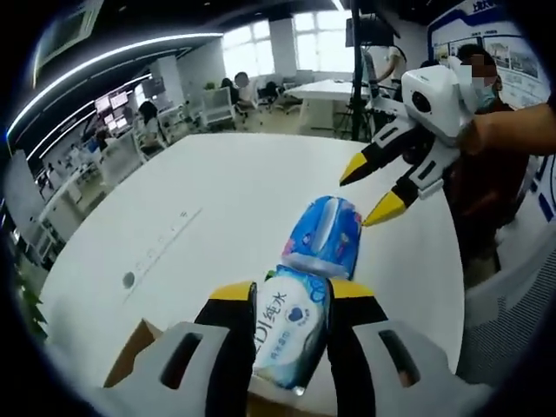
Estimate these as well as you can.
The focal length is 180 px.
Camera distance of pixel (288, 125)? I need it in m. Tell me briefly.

Roughly 2.95 meters.

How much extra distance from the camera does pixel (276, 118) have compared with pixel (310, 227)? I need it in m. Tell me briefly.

Roughly 3.09 meters.

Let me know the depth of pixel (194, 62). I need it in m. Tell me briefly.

Close to 4.11 meters.

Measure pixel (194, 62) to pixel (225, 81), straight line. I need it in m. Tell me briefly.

About 3.65 meters, straight-line.

